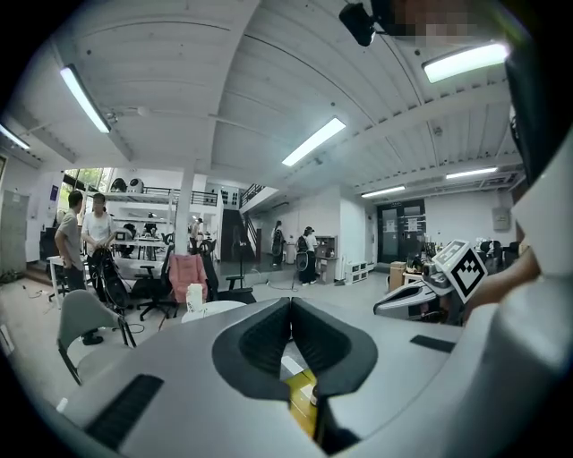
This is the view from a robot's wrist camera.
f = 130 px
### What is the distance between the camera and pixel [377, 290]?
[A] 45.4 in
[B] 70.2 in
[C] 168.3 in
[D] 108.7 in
D

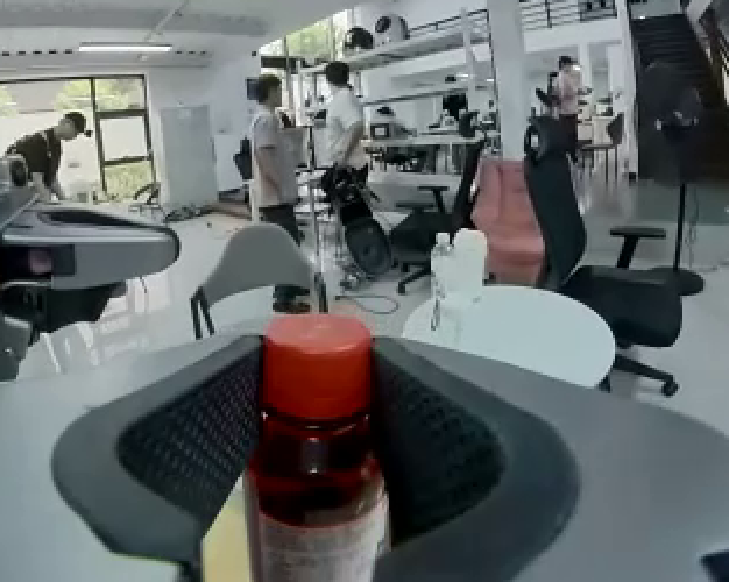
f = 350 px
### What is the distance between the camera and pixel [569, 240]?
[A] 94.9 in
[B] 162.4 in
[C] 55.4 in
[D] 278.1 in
C

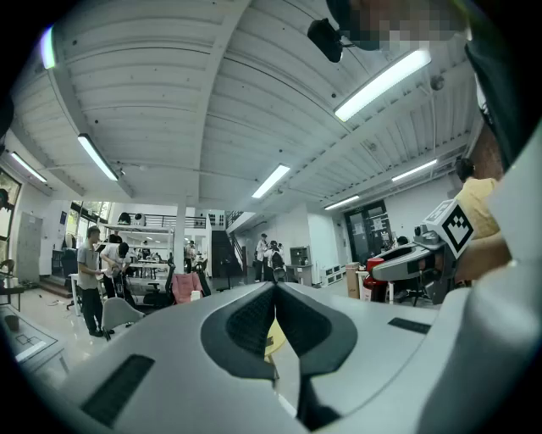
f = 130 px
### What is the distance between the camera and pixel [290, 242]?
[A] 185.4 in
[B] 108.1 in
A

